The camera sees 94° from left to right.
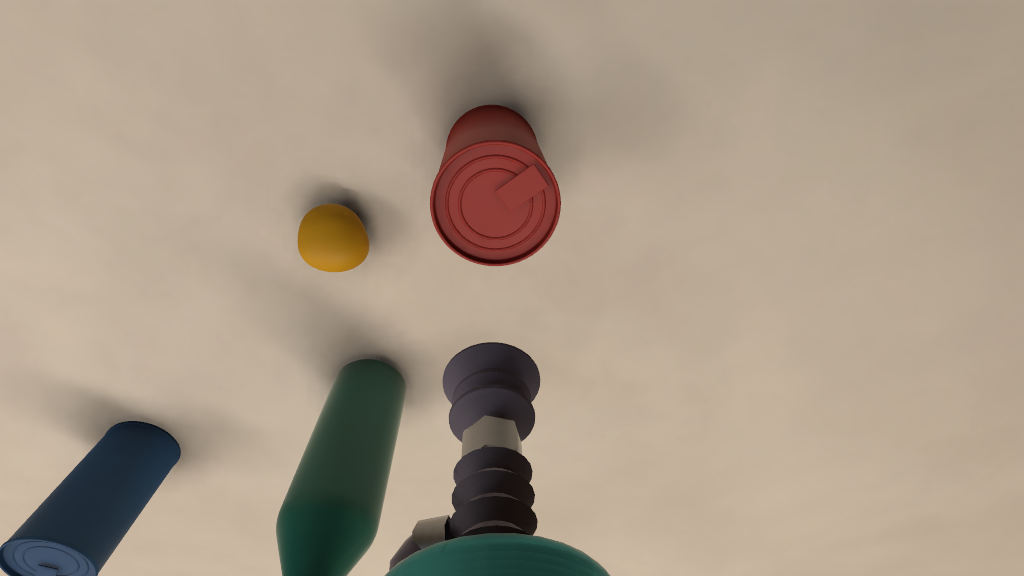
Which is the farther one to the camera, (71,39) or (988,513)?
(988,513)

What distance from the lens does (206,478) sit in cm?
49.7

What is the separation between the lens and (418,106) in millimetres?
333

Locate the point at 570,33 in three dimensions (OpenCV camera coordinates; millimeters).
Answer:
(39, -168, 316)

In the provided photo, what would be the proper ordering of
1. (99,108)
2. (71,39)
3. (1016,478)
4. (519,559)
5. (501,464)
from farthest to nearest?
(1016,478), (99,108), (71,39), (501,464), (519,559)

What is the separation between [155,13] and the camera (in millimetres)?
299

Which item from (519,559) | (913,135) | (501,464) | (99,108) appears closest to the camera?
(519,559)

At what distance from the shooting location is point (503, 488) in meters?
0.088

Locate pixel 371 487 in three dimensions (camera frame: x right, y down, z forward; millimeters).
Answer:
(-97, 137, 329)

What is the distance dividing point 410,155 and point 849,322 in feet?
1.374

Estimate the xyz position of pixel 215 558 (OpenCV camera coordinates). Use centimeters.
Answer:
(-34.8, 31.7, 56.1)

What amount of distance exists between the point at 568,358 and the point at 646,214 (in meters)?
0.151

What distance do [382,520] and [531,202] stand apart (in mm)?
455

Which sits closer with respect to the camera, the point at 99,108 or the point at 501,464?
the point at 501,464

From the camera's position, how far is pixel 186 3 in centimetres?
29.7

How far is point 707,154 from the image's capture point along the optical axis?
36.0 cm

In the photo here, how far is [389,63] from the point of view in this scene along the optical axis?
0.319 m

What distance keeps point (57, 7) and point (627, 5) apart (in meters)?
0.356

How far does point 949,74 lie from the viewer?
1.121 feet

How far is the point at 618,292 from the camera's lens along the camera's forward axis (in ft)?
1.360

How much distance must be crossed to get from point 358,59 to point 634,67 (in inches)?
7.34

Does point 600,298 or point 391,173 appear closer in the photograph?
point 391,173

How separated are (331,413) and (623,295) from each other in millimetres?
259
